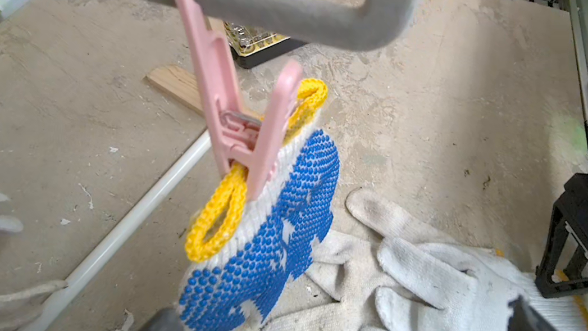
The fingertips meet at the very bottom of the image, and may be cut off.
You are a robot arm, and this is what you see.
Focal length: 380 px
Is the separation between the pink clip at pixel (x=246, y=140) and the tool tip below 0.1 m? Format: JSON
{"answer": true}

